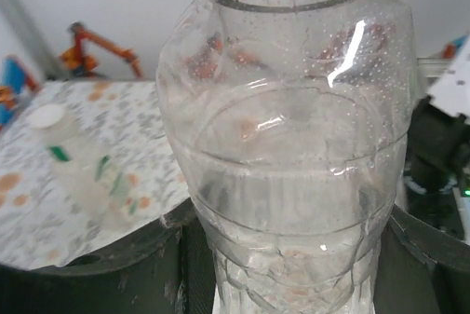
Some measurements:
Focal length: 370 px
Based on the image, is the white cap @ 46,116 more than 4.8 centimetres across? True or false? False.
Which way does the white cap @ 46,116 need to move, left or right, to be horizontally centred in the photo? Right.
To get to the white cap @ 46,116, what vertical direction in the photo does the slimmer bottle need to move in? Up.
